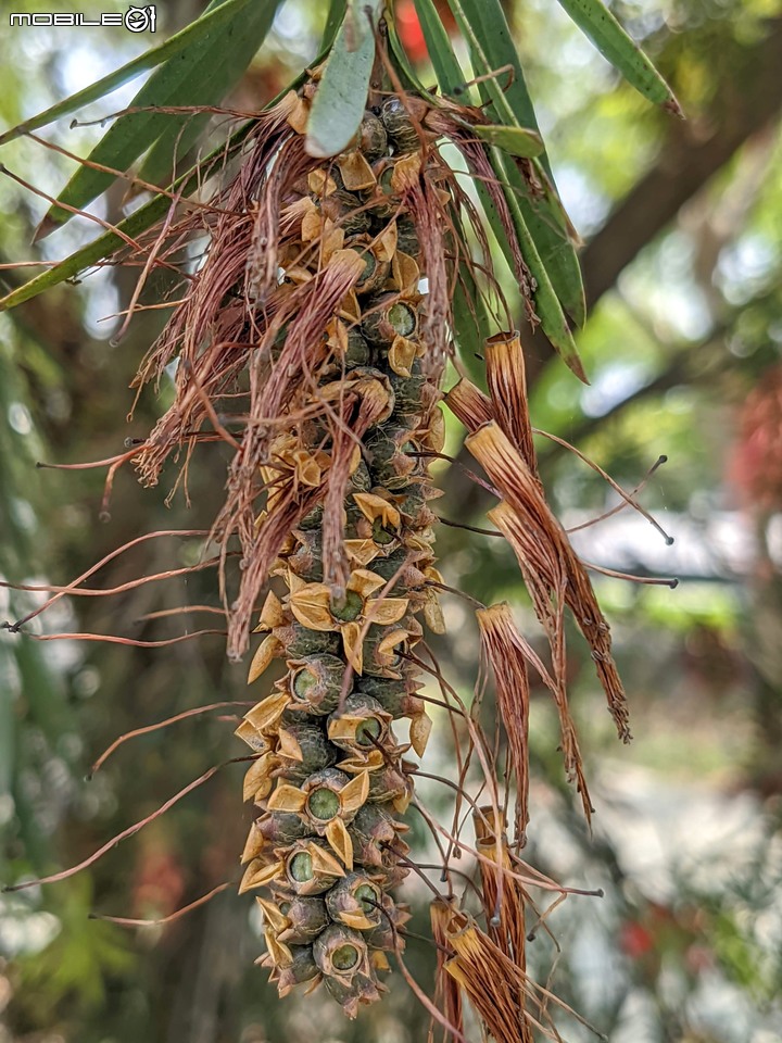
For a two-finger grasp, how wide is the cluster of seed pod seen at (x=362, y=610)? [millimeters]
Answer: 13mm
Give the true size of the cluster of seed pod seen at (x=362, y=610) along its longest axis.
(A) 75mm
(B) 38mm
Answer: A
